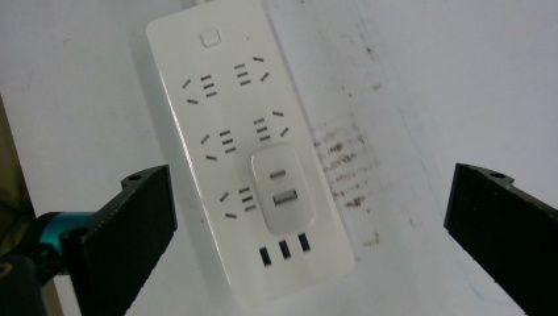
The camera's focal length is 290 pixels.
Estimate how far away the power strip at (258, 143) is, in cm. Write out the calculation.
Real size ≈ 8.4 cm
Edges: (191, 167), (306, 127)
Apparent size = √((306 − 191)² + (167 − 127)²) = 122 px
Distance = focal length × real size ÷ apparent size = 290 × 8.4 ÷ 122 = 20.0 cm
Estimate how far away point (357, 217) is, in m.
0.224
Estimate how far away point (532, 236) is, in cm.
6.6
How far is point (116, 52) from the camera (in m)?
0.232
